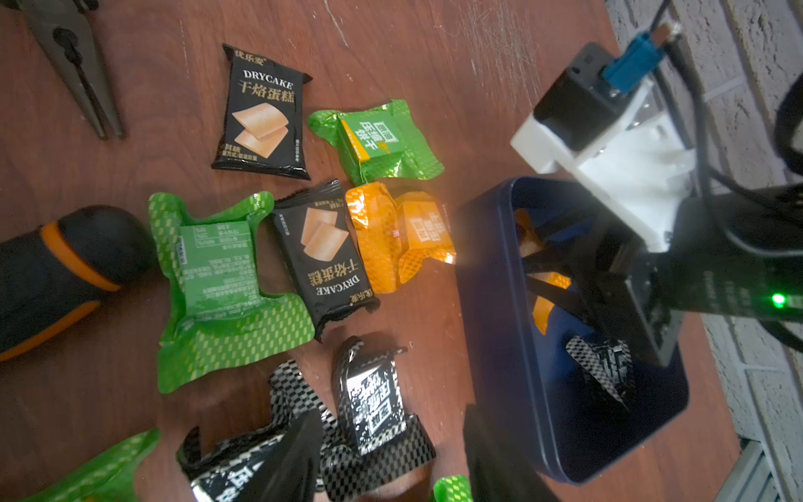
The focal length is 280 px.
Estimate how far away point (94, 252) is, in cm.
10.9
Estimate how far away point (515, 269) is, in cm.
18.0
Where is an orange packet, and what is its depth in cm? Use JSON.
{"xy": [402, 227], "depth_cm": 19.0}
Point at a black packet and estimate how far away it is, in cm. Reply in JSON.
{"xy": [263, 124], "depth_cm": 16.7}
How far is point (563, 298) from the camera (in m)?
0.194
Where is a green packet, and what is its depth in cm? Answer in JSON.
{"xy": [377, 140], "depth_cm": 19.4}
